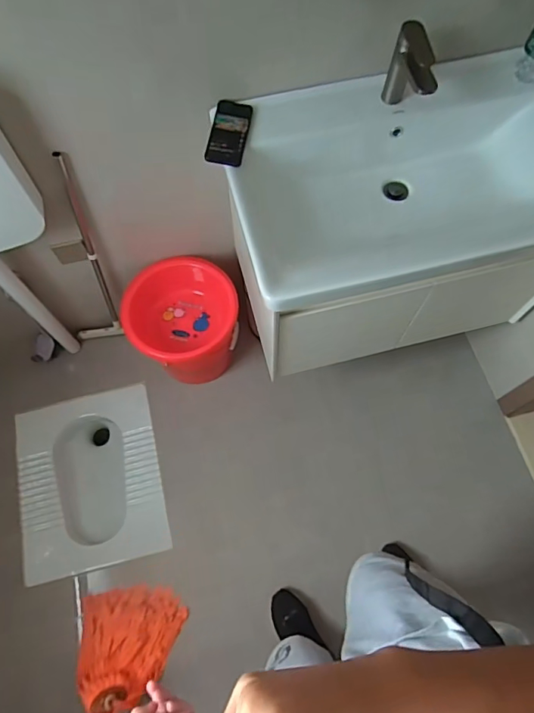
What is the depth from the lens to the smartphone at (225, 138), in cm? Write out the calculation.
Edges: (236, 102), (221, 165)
Physical span parallel to the image plane ≈ 13.6 cm
Span in pixels = √((236 - 221)² + (165 - 102)²) = 65 px
Focal length ≈ 470 px
Distance from the camera = focal length × physical span / span in pixels = 470 × 13.6 / 65 = 98.3 cm
